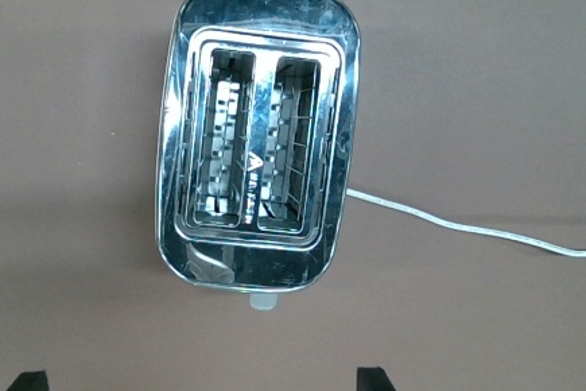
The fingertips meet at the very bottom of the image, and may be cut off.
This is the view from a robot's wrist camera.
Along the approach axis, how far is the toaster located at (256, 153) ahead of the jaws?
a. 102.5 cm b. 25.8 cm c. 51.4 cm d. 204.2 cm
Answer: b. 25.8 cm
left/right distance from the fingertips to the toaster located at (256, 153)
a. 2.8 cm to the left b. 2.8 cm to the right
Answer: b. 2.8 cm to the right
